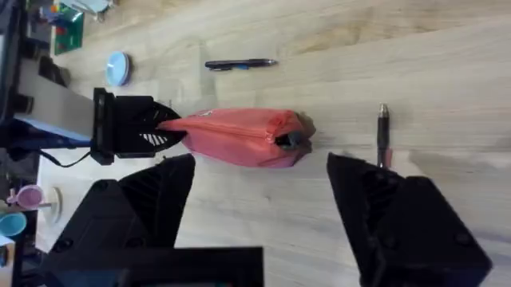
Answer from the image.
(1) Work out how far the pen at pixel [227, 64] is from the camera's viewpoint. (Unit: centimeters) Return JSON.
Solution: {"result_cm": 49.0}
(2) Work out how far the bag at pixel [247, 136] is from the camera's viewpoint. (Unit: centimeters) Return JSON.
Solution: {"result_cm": 36.7}
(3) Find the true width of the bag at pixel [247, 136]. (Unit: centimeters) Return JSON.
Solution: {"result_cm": 8.2}
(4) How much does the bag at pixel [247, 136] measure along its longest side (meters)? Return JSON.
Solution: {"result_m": 0.191}
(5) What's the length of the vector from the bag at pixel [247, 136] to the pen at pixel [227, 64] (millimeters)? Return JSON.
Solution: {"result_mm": 177}
